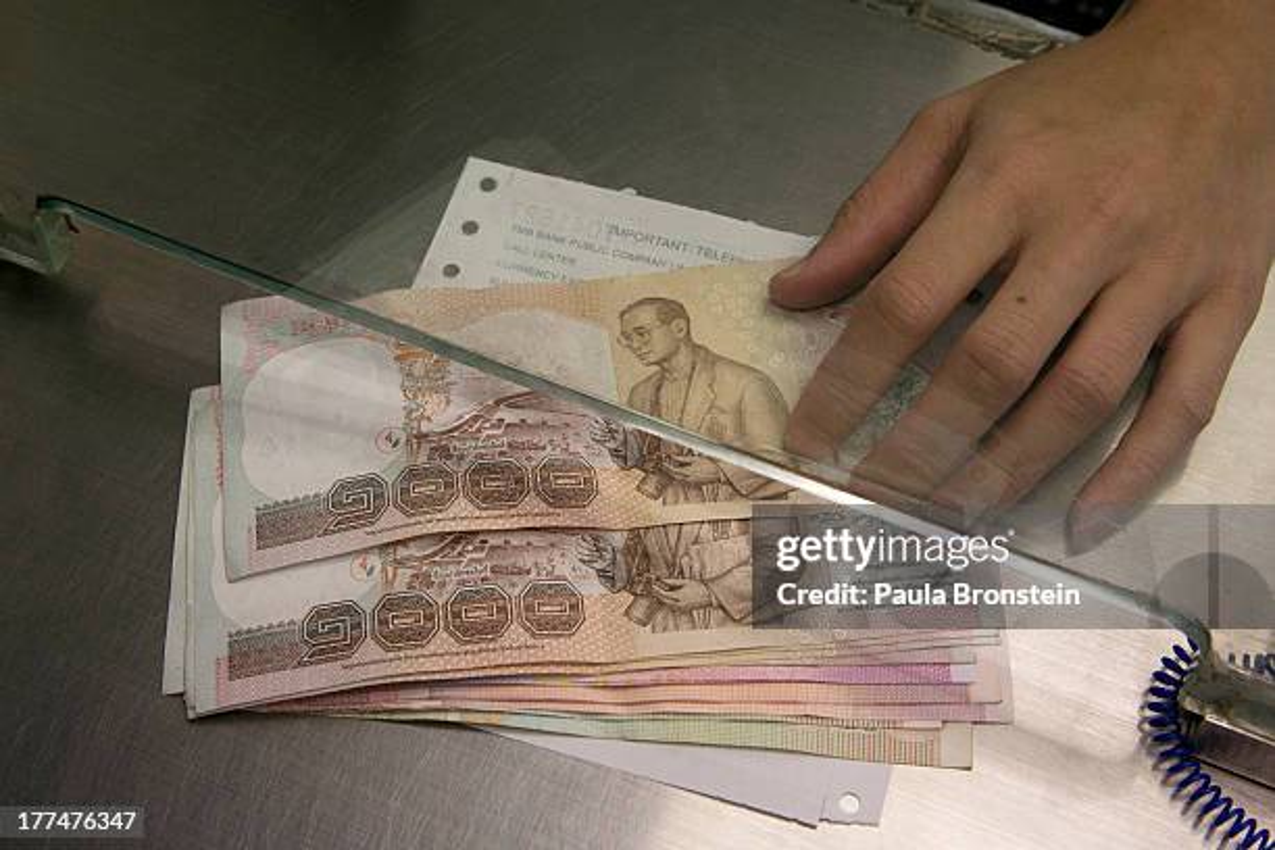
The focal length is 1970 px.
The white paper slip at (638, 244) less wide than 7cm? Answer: no
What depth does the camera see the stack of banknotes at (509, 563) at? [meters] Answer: 0.40m or so.
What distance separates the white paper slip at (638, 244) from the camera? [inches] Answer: The depth is 17in.
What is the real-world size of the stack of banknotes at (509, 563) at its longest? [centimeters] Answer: Around 17cm long.
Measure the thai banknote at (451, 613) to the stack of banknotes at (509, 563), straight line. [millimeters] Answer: approx 16mm
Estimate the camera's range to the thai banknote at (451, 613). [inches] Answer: I'd estimate 15in.
